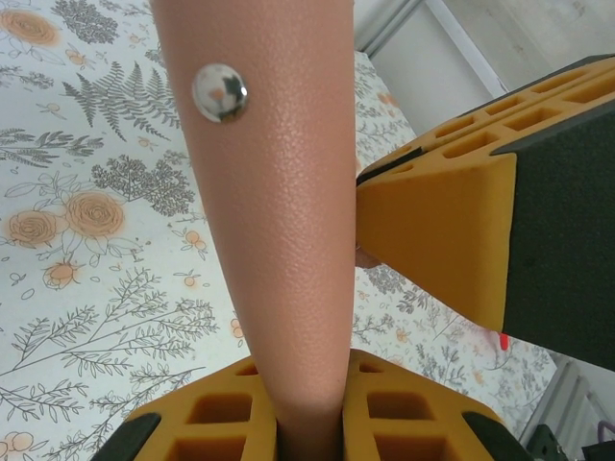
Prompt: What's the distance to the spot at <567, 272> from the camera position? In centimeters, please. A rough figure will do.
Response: Around 7 cm.

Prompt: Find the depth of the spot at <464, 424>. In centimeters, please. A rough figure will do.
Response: That's 6 cm.

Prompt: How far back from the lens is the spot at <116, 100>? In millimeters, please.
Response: Its depth is about 355 mm.

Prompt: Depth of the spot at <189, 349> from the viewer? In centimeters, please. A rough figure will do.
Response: I'd estimate 28 cm.

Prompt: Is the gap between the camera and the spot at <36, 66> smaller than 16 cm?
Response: No

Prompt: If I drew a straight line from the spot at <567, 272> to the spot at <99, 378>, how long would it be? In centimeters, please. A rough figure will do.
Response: It's about 26 cm.

